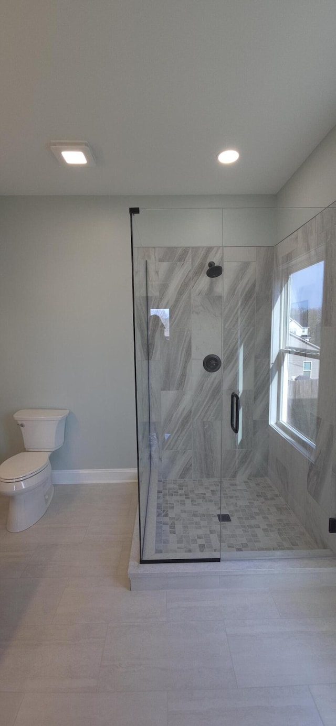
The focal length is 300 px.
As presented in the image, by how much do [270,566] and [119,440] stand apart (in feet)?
5.25

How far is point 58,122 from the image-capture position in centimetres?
167

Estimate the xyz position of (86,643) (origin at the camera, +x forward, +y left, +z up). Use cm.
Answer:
(143, 38, -132)

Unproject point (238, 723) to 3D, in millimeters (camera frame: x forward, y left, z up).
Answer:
(1132, -260, -1341)

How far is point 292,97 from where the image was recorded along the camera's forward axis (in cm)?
153

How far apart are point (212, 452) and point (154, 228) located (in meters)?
1.91

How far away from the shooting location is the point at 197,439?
2.66m

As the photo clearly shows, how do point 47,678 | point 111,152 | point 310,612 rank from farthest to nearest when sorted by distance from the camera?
1. point 111,152
2. point 310,612
3. point 47,678

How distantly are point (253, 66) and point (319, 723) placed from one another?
2.66m

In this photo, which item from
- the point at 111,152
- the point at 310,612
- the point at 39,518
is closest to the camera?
the point at 310,612

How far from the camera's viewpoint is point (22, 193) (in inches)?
101

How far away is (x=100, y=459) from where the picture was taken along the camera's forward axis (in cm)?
291

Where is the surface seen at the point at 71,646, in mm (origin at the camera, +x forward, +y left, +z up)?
(1422, 449, -1324)

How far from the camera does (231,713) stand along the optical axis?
3.82 ft

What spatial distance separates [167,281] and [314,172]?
125 cm

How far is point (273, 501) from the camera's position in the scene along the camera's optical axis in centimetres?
229

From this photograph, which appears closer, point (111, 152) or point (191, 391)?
point (111, 152)

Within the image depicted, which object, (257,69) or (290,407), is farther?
(290,407)

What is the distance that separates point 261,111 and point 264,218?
828 mm

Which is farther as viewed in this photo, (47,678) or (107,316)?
(107,316)

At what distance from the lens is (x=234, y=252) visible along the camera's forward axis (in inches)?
95.3

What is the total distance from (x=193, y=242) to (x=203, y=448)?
1778mm

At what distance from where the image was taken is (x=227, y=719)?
44.9 inches
